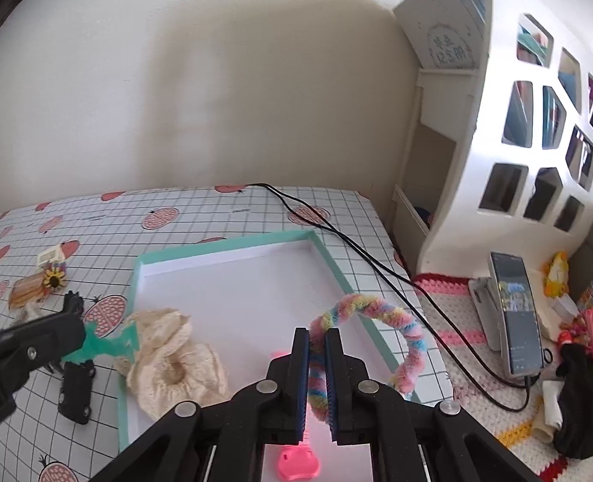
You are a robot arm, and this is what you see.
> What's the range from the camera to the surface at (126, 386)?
0.164 meters
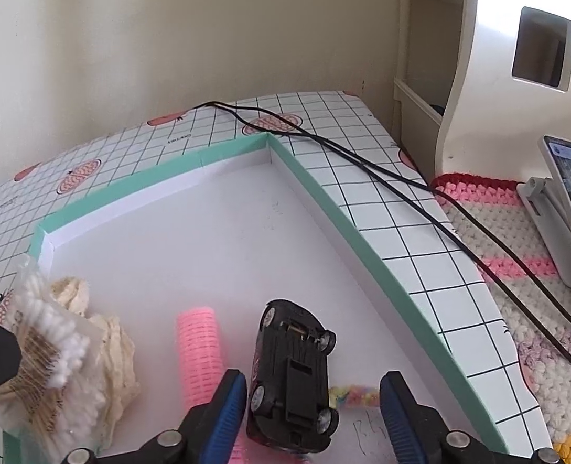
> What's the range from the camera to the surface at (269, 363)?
0.116 meters
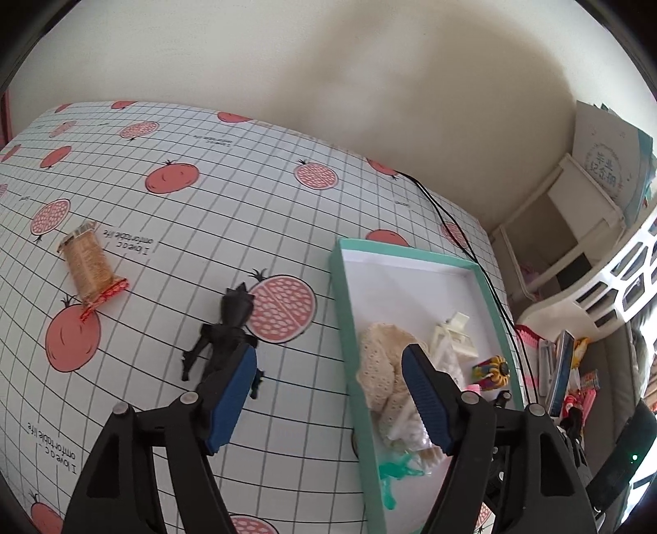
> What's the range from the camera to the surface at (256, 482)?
0.134 meters
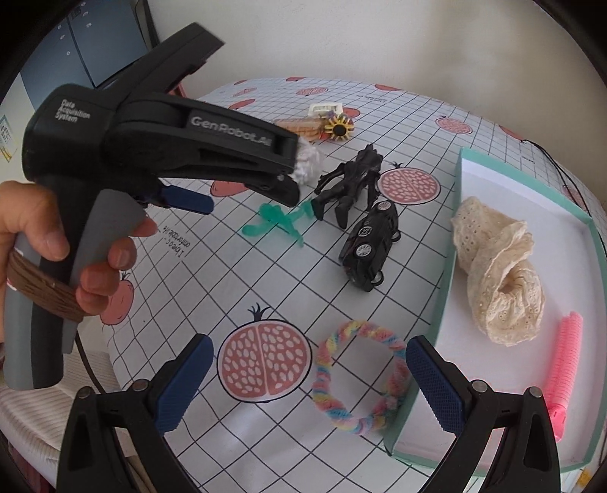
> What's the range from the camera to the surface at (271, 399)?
0.136 meters
